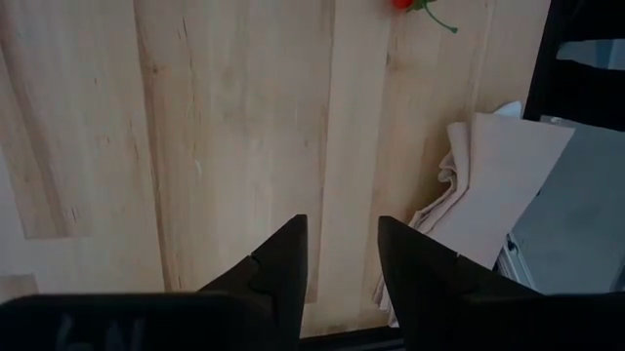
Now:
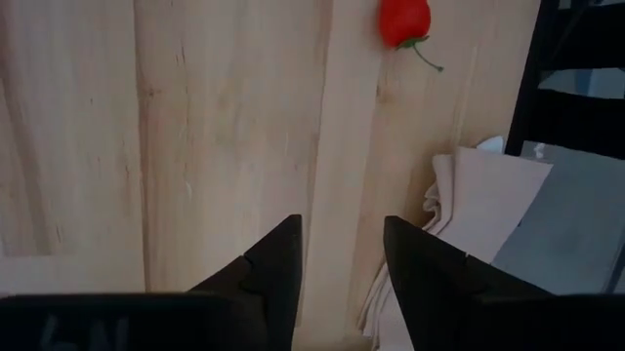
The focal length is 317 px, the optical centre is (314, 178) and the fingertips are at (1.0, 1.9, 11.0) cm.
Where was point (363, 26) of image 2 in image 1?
out of view
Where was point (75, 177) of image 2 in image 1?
[86, 159]
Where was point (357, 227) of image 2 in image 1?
[371, 201]
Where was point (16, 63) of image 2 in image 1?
[17, 45]
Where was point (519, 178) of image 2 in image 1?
[537, 145]
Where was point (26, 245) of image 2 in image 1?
[45, 227]
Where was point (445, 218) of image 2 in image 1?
[461, 189]
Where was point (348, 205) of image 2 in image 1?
[360, 179]
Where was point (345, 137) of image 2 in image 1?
[355, 109]
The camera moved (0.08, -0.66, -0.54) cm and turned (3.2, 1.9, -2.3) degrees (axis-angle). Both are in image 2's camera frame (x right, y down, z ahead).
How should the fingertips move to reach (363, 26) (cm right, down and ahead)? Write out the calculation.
In image 1: out of view, so can't triangulate
Estimated depth ≈ 25.6 cm
Right of the camera = (x - centre x) × depth / focal length = (363 - 314) × 25.6 / 317 = 4.0 cm
Down from the camera = (y - centre y) × depth / focal length = (26 - 178) × 25.6 / 317 = -12.3 cm
From the fingertips = (right, down, depth) - fingertips = (4.0, -12.3, 25.6) - (1.0, 1.9, 11.0) = (3.0, -14.2, 14.6) cm
Would the fingertips close on that exact spot? no
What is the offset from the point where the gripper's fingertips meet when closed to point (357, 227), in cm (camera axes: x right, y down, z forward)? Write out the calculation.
In image 1: (371, 201)
Lens distortion: small
Without the rotation = (371, 201) rotated by (-3.2, -1.9, 2.3) degrees = (359, 221)
Shift in y = 221 - 227 = -6 px, too small to triangulate
Estimated depth ≈ 30.3 cm
Right of the camera = (x - centre x) × depth / focal length = (357 - 314) × 30.3 / 317 = 4.1 cm
Down from the camera = (y - centre y) × depth / focal length = (227 - 178) × 30.3 / 317 = 4.7 cm
From the fingertips = (right, down, depth) - fingertips = (4.1, 4.7, 30.3) - (1.0, 1.9, 11.0) = (3.1, 2.8, 19.3) cm
Would the fingertips close on that exact spot? no
